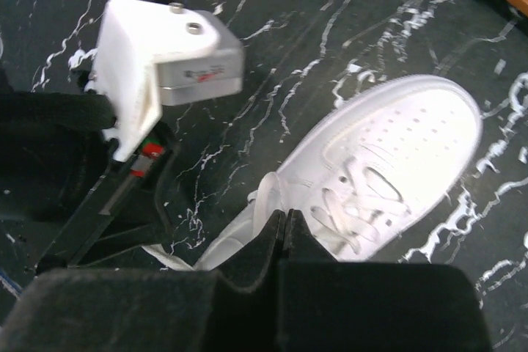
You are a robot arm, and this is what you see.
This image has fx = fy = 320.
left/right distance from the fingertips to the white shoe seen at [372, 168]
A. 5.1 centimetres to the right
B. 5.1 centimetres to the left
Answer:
A.
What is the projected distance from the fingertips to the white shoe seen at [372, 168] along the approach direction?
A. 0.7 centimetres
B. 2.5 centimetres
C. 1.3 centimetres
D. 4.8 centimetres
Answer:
D.
